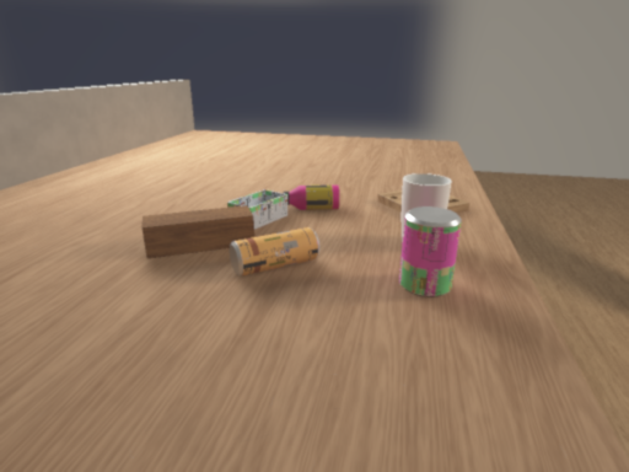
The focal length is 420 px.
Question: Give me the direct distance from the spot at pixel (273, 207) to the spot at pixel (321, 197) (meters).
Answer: 0.110 m

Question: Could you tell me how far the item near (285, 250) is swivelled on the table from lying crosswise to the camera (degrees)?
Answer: 28°

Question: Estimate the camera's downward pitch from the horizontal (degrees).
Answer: 22°

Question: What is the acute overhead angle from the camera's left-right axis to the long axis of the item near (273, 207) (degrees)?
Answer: 54°

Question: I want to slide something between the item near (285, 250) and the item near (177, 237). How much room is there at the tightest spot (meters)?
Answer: 0.068 m

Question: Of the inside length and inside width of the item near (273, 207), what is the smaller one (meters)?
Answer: 0.056 m

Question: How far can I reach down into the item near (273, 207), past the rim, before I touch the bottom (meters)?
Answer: 0.043 m

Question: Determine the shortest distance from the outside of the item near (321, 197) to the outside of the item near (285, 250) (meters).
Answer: 0.198 m

